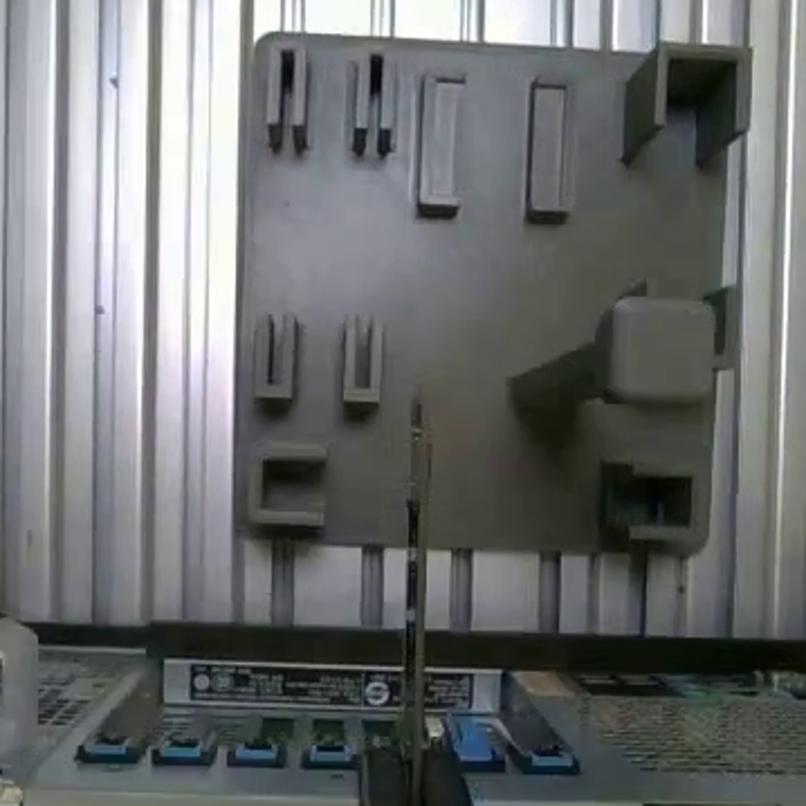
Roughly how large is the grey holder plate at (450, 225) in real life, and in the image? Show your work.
True size: about 21.5 cm
Opposite edges: (483, 546), (498, 48)
Size in the image = sqrt((498 - 483)^2 + (546 - 48)^2) = 498 px
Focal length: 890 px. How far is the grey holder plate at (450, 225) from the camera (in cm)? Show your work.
Distance from the camera = focal length * true size / size in the image = 890 * 21.5 / 498 = 38.4 cm
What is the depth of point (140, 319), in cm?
38.2
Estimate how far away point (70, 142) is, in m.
0.380
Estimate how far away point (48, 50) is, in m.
0.379
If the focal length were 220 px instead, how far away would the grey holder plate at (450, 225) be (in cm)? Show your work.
Distance from the camera = focal length * true size / size in the image = 220 * 21.5 / 498 = 9.5 cm
